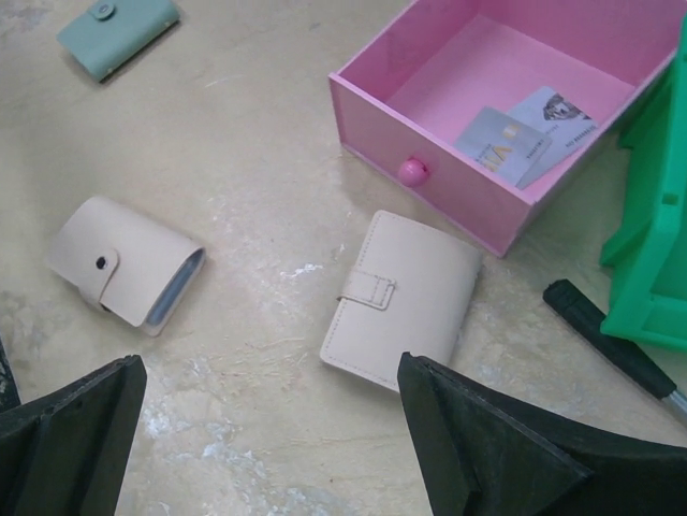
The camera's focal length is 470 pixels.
Alignment check: must the pink bin @ [464, 56] move left or right in the picture to be in line with the fixed gripper?
(A) right
(B) left
B
Is the pale card holder @ [410, 282] down or up from the pink bin @ [464, 56] as it appears in the image?
(A) up
(B) down
B
Which way — left or right — should the gripper slide to line up with the pale card holder @ [410, 282]?
(A) left
(B) right
B
